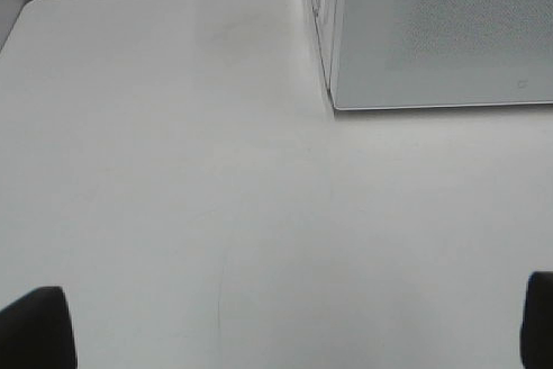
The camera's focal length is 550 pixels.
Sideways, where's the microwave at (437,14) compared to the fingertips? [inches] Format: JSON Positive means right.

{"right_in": 5}

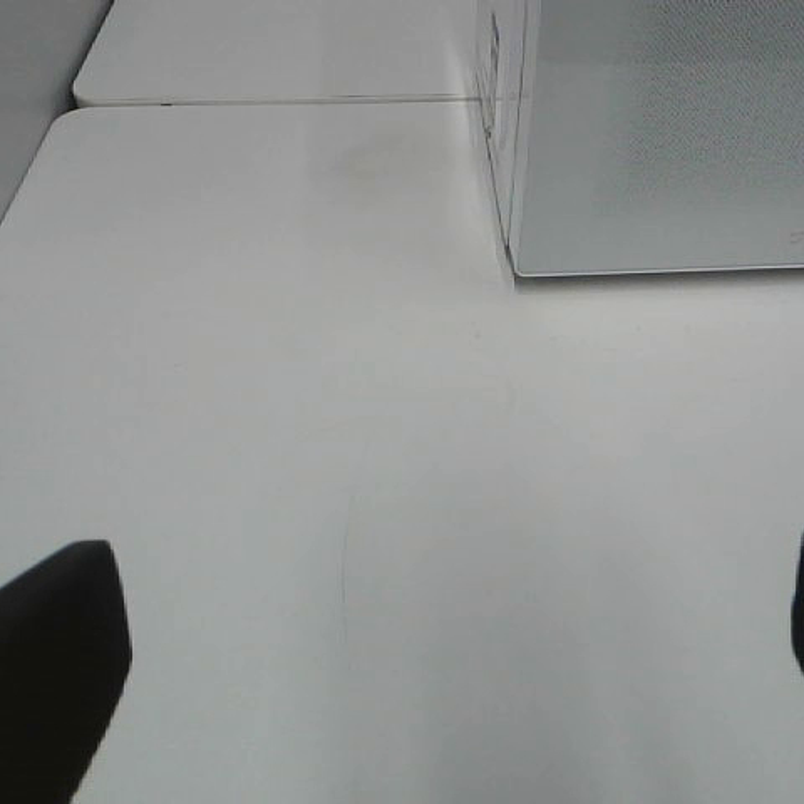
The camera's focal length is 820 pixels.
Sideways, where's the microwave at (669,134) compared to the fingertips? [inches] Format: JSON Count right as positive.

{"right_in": 5}

